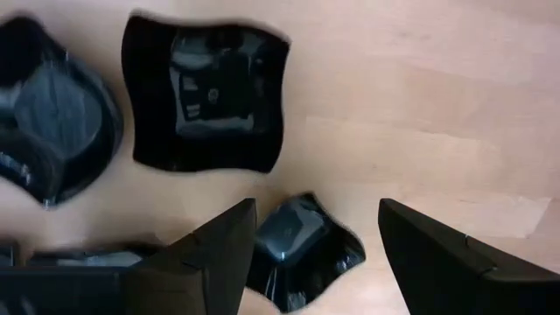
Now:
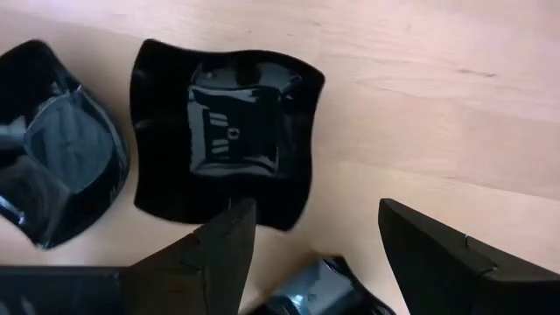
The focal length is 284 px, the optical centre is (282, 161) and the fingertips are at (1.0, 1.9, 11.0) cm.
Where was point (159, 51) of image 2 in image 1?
[144, 22]
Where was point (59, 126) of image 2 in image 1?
[49, 95]
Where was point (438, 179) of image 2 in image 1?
[386, 127]
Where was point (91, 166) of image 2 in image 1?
[82, 132]
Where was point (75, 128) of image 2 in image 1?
[64, 96]
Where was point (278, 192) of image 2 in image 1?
[256, 142]
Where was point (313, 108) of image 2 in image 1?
[282, 71]
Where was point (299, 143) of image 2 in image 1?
[271, 101]
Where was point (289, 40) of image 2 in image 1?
[259, 7]
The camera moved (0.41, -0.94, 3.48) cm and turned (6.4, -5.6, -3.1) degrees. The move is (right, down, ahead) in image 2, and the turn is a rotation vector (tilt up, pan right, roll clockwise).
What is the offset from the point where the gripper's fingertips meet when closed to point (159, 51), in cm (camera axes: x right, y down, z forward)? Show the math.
Same point in image 1: (144, 22)
Lens distortion: small
Without the rotation = (144, 22) rotated by (-6.4, 5.6, 3.1) degrees = (188, 58)
Shift in x = 188 - 159 = 29 px
Pixels from centre = 188 - 282 = -94 px
Depth = (focal length * move right - pixels from centre * move ahead) / shift = (284 * 0.41 - (-94) * 3.48) / 29 = (116.44 - (-327.12)) / 29 = 443.56 / 29 = 15.3 cm
Right of the camera = (x - centre x) * depth / focal length = (159 - 282) * 15.3 / 284 = -6.6 cm
Down from the camera = (y - centre y) * depth / focal length = (51 - 161) * 15.3 / 284 = -5.9 cm
From the fingertips = (right, down, depth) - fingertips = (-6.6, -5.9, 15.3) - (1.0, 1.9, 11.0) = (-7.6, -7.8, 4.3) cm
Would closing now pinch that exact spot? no
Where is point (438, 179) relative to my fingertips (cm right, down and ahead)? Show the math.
Same point in image 1: (386, 127)
Lens distortion: small, but there's too little parallax to triangulate reliably
Estimated depth: about 18.5 cm
Right of the camera = (x - centre x) * depth / focal length = (438 - 282) * 18.5 / 284 = 10.2 cm
Down from the camera = (y - centre y) * depth / focal length = (179 - 161) * 18.5 / 284 = 1.2 cm
From the fingertips = (right, down, depth) - fingertips = (10.2, 1.2, 18.5) - (1.0, 1.9, 11.0) = (9.2, -0.7, 7.5) cm
Would closing now pinch that exact spot? no
